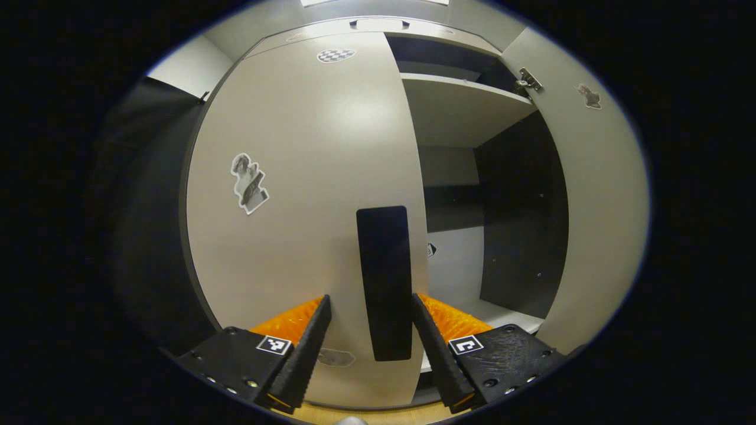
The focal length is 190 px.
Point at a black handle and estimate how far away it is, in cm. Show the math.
Position in the image: (384, 283)
Endpoints: (362, 286), (411, 282)
Size in pixels = sqrt((411 - 362)^2 + (286 - 282)^2) = 49 px
True size ≈ 3.6 cm
Depth = focal length * true size / size in pixels = 190 * 3.6 / 49 = 14.0 cm
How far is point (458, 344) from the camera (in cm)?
5.3
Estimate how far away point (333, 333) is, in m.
0.143
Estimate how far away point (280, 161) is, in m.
0.148
